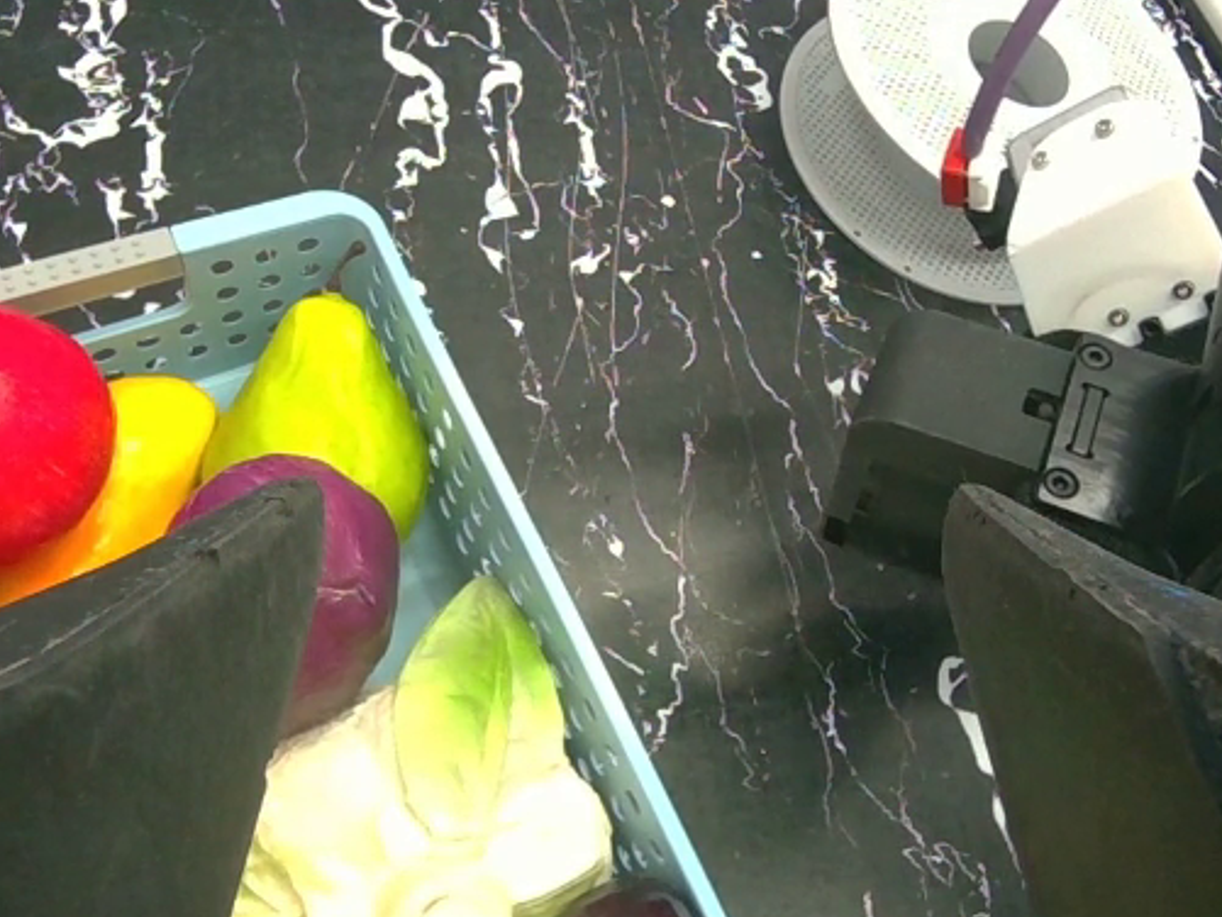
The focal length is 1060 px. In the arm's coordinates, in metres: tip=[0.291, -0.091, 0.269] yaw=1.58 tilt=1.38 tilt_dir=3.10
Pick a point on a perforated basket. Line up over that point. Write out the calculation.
Perforated basket: at (250, 257)
Going straight down, the gripper lands at: (480, 721)
Offset right in the picture ≈ -0.087 m
Offset up in the picture ≈ 0.147 m
Picture right, in the arm's axes = (cos(yaw), sin(yaw)) = (cos(1.58), sin(1.58)) = (-0.009, 1.000)
Picture up, in the arm's axes = (-sin(yaw), cos(yaw)) = (-1.000, -0.009)
Move = offset right × picture right + offset up × picture up = -0.087 × (-0.009, 1.000) + 0.147 × (-1.000, -0.009) = (-0.146, -0.088) m
New position = tip + move = (0.291, -0.091) + (-0.146, -0.088) = (0.145, -0.179) m
Length of the move = √((-0.146)² + (-0.088)²) = 0.170 m
Lined up already (within 0.02 m)? 0.170 ≥ 0.02, so no
